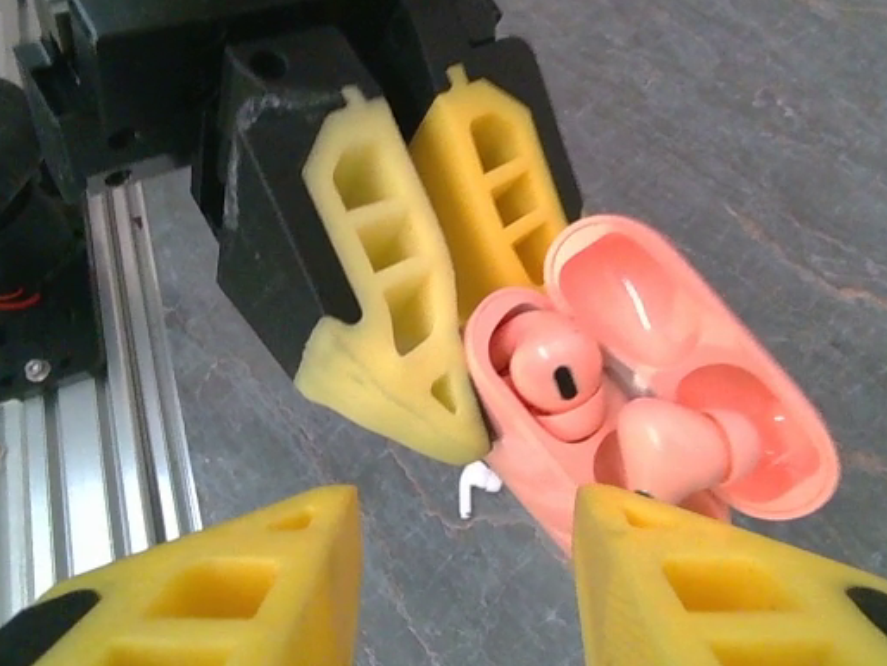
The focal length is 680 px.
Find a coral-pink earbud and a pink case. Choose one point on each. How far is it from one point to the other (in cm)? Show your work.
Coral-pink earbud: pixel (680, 451), depth ≈ 10.7 cm
Pink case: pixel (616, 276), depth ≈ 12.1 cm
Offset in the image plane ≈ 2.8 cm
Depth offset = 12.1 − 10.7 = 1.4 cm
Distance = √(offset in the image plane² + depth offset²) = √(2.8² + 1.4²) = 3.1 cm
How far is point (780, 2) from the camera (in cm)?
60.3
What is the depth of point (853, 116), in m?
0.53
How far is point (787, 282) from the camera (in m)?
0.45
